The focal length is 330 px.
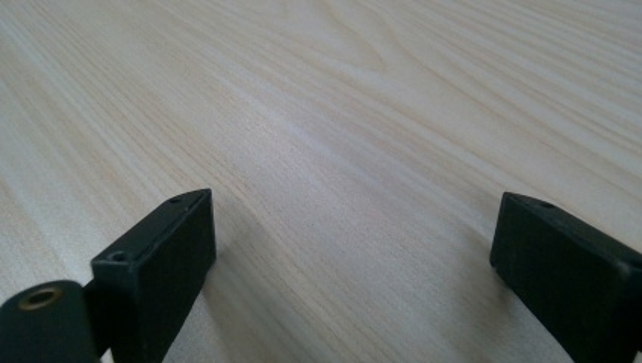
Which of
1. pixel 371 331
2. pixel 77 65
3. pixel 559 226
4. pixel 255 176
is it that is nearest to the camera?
pixel 559 226

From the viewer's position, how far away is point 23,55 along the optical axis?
14.5 centimetres

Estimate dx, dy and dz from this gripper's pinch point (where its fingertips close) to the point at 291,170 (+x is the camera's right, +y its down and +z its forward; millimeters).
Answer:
(-19, -10, 4)

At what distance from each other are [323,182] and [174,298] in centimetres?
6.2

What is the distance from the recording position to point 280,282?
99 mm

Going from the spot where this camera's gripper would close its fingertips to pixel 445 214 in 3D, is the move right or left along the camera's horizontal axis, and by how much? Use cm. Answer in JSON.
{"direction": "right", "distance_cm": 3.3}

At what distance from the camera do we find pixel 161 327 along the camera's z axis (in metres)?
0.061

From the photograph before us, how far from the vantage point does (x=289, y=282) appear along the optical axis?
9.9cm

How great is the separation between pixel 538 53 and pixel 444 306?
0.121 m

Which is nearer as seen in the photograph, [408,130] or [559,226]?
[559,226]

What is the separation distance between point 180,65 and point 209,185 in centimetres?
6.2

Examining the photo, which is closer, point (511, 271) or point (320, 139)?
point (511, 271)

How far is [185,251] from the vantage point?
0.069m

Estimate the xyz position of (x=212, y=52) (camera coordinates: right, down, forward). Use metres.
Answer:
(-0.048, -0.057, 0.145)

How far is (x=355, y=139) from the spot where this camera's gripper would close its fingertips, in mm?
25

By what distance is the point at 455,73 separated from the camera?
0.139 meters

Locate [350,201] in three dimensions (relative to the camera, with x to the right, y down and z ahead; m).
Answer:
(0.010, 0.007, 0.111)

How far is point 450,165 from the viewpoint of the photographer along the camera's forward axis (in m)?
0.117

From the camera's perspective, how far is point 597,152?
4.72 inches

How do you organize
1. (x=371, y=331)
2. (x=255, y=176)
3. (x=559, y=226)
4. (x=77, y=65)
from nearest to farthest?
1. (x=559, y=226)
2. (x=371, y=331)
3. (x=255, y=176)
4. (x=77, y=65)

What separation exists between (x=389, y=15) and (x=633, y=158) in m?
0.114

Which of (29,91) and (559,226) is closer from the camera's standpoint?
(559,226)

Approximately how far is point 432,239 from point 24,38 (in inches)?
7.73

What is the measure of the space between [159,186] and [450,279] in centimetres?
10.0

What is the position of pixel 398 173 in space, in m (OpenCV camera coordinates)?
(0.028, -0.003, 0.116)

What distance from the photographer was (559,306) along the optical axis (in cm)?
6.7

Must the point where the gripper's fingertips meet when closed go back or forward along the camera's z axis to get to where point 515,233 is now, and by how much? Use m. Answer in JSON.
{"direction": "back", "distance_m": 0.033}
